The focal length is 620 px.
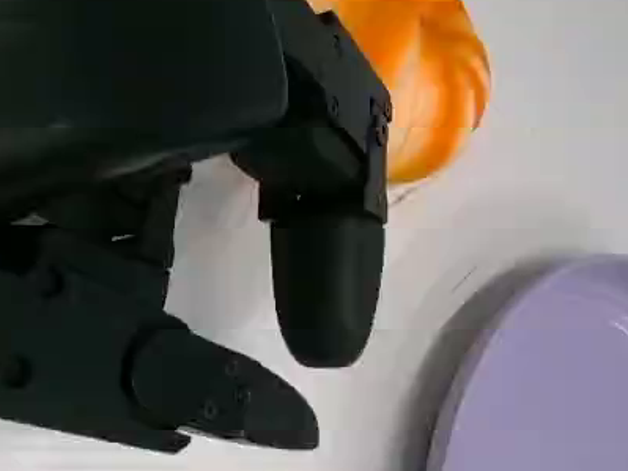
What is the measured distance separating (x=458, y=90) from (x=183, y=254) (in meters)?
0.105

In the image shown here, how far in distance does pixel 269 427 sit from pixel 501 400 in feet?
0.548

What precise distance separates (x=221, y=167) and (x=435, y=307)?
101mm

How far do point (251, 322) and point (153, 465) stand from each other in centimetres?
5.4

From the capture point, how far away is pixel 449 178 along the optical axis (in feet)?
0.825

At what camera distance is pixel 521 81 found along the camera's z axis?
0.913 feet

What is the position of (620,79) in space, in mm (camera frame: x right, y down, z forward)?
(153, -78, 318)

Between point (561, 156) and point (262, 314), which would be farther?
point (561, 156)

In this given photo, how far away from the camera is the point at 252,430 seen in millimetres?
107

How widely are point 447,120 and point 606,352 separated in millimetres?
153

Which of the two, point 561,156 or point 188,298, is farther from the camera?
point 561,156

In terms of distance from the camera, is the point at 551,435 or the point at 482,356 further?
the point at 551,435

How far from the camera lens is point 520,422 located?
257mm

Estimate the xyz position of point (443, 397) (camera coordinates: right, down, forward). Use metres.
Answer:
(0.051, 0.064, 0.241)

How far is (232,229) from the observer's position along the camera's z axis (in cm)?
20.3

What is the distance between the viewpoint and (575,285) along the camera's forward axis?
0.273 metres

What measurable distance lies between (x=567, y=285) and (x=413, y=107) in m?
0.122

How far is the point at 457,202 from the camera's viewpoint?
0.829ft

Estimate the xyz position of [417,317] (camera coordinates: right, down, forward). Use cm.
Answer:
(4.0, 3.2, 23.8)

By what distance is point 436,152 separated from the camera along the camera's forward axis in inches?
8.28

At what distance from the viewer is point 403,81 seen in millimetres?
194
